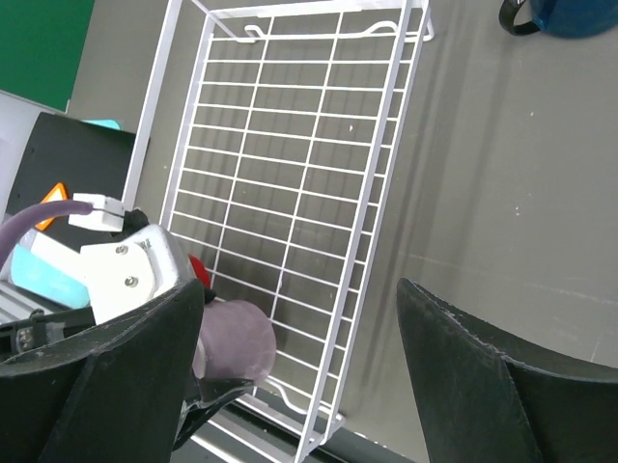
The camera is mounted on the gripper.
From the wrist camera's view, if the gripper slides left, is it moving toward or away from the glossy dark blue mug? away from
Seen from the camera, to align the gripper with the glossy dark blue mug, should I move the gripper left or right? right
